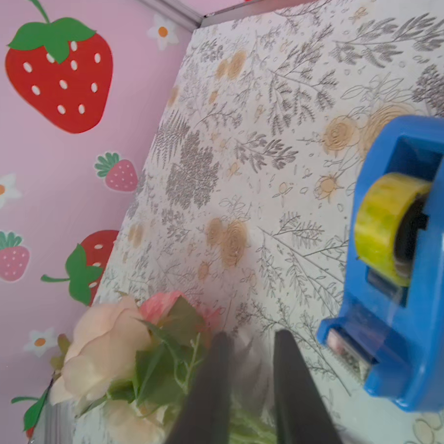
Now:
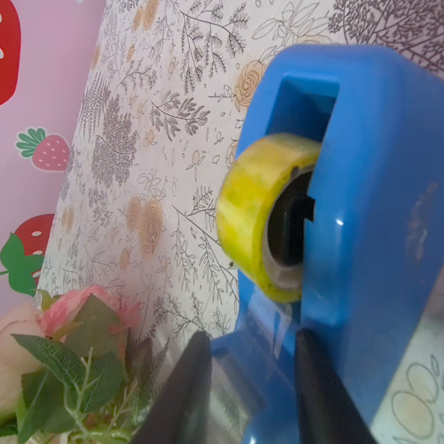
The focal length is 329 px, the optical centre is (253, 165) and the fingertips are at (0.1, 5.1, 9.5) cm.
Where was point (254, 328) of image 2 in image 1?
[365, 310]
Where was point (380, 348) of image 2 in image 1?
out of view
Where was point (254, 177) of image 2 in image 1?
[388, 197]
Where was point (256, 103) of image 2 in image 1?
[374, 151]
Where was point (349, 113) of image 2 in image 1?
out of view
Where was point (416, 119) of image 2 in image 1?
out of view
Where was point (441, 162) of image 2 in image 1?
out of view
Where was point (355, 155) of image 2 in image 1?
out of view
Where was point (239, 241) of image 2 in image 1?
[378, 237]
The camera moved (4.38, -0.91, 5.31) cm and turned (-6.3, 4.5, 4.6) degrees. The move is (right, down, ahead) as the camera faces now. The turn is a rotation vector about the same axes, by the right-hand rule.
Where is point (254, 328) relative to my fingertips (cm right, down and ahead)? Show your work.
In image 1: (365, 310)
Lens distortion: small
Without the rotation = (365, 310) rotated by (6.3, -4.5, -4.6) degrees = (342, 258)
Disparity in x = 342 - 254 = 88 px
Pixels from centre = 342 - 253 = 89 px
Depth = (focal length * move right - pixels from centre * move ahead) / disparity = (329 * 4.38 - 89 * 5.31) / 88 = (1441.02 - 472.59) / 88 = 968.43 / 88 = 11.0 cm
Right of the camera ≈ 0.0 cm
Down from the camera ≈ 5.1 cm
Offset = (right, down, depth) - fingertips = (0.0, 5.1, 11.0) - (0.1, 5.1, 9.5) = (-0.1, 0.0, 1.5) cm
Is that point where the fingertips would close? maybe
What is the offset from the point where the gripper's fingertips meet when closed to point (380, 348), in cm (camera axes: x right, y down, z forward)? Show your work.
In image 1: out of view, so can't triangulate
Depth ≈ 9.6 cm
Right of the camera ≈ 3.7 cm
Down from the camera ≈ 5.0 cm
Offset = (right, down, depth) - fingertips = (3.7, 5.0, 9.6) - (0.1, 5.1, 9.5) = (3.6, -0.1, 0.1) cm
Is that point where the fingertips would close? maybe
